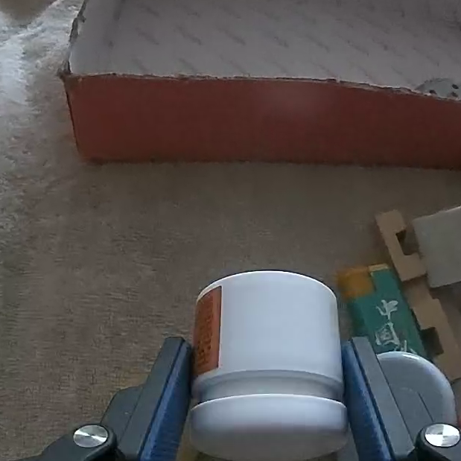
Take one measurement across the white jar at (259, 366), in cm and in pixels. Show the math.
True span ≈ 3.5 cm
Opposite edges: (195, 366), (341, 366)
Apparent span = 341 − 195 = 146 px
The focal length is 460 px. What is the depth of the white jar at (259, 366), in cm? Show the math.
Depth = focal length × true span / apparent span = 460 × 3.5 / 146 = 11.0 cm
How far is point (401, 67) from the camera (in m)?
0.276
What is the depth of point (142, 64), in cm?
23.7
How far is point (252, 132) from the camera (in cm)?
19.1
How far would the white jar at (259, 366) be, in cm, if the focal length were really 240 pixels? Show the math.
Depth = focal length × true span / apparent span = 240 × 3.5 / 146 = 5.8 cm
